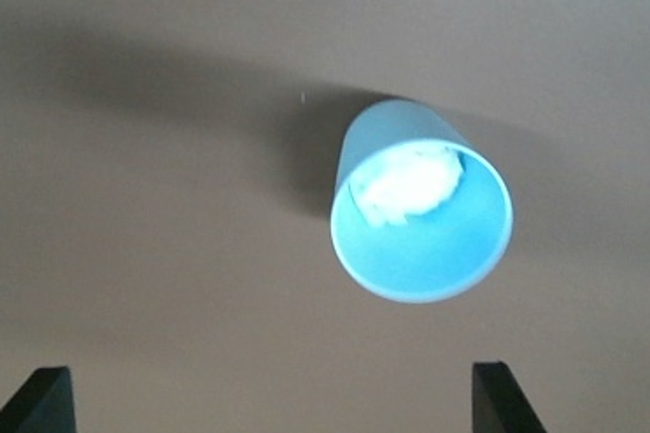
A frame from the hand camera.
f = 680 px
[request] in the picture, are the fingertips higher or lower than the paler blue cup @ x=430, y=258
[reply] In the picture, the fingertips appear lower than the paler blue cup @ x=430, y=258.
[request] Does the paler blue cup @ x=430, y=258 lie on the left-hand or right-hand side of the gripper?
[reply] It's right for the paler blue cup @ x=430, y=258.
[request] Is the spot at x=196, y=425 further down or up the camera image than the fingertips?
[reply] The spot at x=196, y=425 is further down in the camera image.
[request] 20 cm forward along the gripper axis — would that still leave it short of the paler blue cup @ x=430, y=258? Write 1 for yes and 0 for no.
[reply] 0
